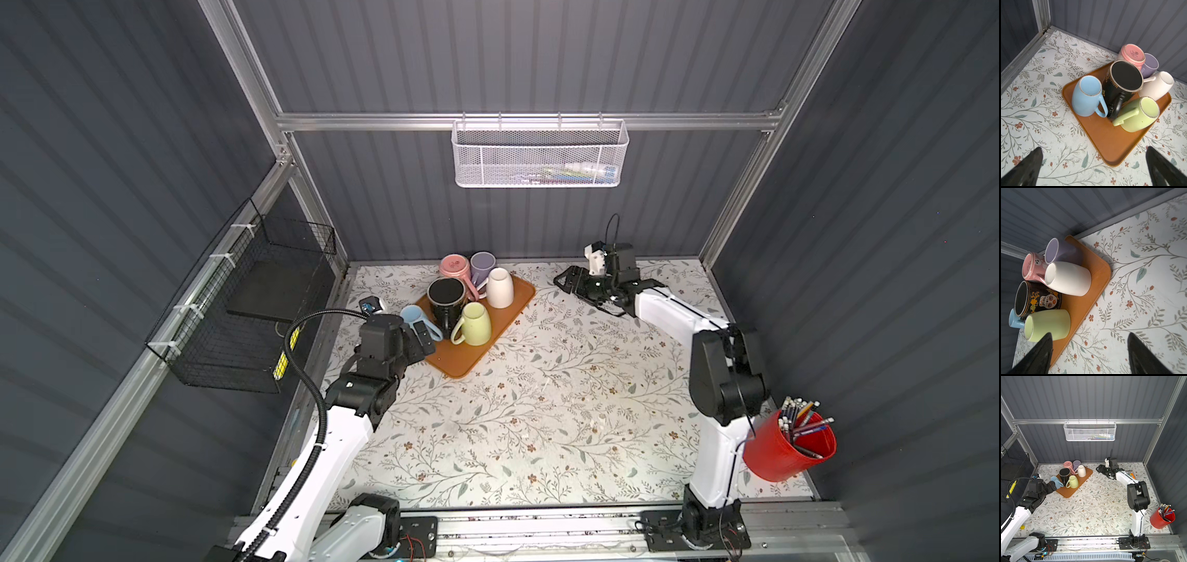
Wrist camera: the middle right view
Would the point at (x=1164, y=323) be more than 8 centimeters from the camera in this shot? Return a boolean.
True
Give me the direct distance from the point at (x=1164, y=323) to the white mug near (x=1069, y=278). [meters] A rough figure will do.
0.20 meters.
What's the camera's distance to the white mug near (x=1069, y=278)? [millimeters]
243 millimeters.
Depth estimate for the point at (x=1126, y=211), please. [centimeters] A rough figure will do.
28 centimeters.
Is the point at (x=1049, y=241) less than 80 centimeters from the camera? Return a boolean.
True
